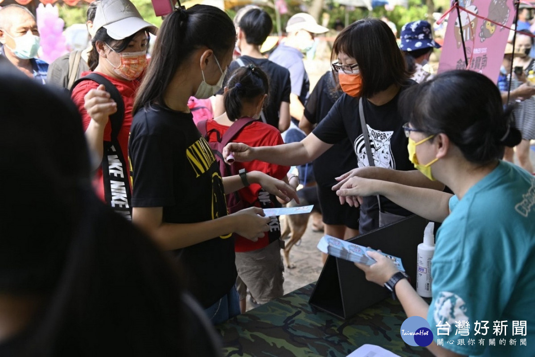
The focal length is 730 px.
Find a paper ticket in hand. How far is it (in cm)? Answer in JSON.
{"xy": [352, 251], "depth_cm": 181.0}
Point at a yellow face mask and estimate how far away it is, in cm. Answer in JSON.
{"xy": [415, 159], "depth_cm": 178.9}
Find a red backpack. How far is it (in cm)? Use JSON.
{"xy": [218, 155], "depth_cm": 243.5}
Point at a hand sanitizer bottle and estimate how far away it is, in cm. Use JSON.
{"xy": [425, 262], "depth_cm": 192.9}
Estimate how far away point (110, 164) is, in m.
2.290
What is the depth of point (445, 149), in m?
1.641
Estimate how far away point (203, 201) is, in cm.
186.0
